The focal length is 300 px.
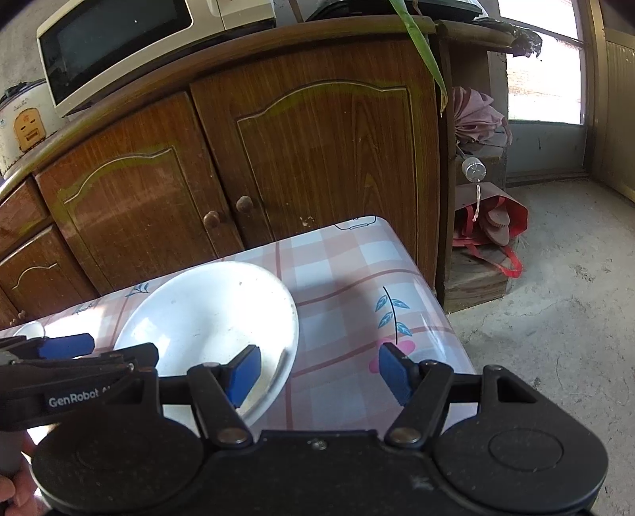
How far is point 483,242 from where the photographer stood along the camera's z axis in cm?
73.8

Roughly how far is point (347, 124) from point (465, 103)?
1.126ft

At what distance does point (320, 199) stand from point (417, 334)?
338 mm

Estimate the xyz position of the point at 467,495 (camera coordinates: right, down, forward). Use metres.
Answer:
(0.025, 0.037, 0.035)

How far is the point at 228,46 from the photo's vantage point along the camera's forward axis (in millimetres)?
298

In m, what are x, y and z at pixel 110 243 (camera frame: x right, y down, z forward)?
(-0.399, -0.070, 0.463)

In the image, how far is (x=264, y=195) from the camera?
46.3cm

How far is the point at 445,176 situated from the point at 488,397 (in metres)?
0.523

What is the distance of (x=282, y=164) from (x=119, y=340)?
1.132 ft

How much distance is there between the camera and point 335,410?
17.3cm

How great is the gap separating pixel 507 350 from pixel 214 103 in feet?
2.621

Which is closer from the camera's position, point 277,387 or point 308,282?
point 277,387

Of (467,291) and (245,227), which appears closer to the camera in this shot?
(245,227)

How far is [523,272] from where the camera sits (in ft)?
2.569

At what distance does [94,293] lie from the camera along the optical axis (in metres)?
0.541

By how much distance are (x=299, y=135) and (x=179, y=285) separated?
0.298 meters

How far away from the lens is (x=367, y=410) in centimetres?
16.6

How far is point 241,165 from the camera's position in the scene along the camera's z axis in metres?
0.425

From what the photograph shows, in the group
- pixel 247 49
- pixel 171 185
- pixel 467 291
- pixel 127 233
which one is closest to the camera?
pixel 247 49

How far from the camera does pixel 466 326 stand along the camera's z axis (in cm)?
69.8

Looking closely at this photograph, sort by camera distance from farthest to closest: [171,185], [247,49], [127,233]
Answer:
[127,233], [171,185], [247,49]

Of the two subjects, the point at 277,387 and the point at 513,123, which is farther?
the point at 513,123

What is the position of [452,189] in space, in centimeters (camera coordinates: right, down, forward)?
(26.2, -17.6, 52.0)
